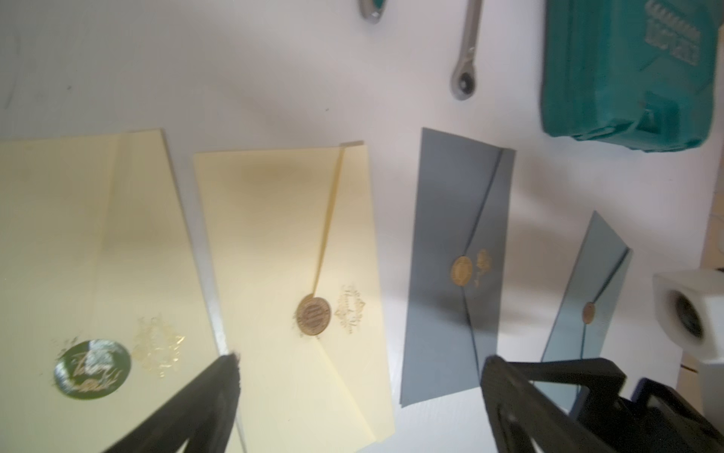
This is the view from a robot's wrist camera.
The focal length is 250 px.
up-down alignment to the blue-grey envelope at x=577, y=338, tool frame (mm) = 171 down
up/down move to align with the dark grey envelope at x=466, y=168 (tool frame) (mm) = 29 up
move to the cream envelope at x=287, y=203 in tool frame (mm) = 49 left, then 24 up, then 95 forward
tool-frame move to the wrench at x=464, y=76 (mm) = 88 right, then 97 up, then 184 forward
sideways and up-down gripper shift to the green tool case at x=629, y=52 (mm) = 239 right, then 116 up
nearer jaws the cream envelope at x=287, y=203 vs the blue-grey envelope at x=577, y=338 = cream envelope
